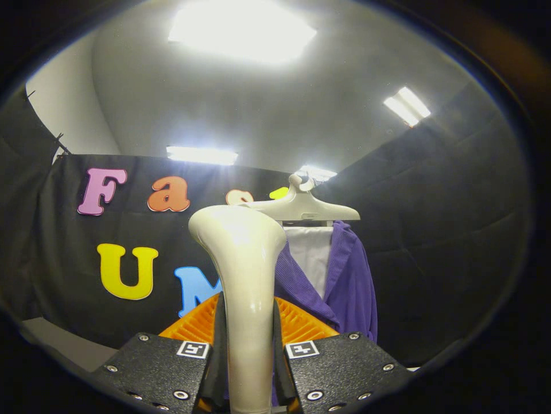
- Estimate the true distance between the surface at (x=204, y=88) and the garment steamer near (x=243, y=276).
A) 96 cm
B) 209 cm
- B)
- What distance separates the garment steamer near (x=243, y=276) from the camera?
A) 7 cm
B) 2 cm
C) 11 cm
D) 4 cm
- C)
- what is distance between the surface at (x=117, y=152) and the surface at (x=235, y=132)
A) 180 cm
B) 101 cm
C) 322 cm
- A)
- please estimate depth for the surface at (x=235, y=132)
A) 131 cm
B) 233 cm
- B)
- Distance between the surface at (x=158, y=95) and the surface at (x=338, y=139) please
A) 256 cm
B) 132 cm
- A)
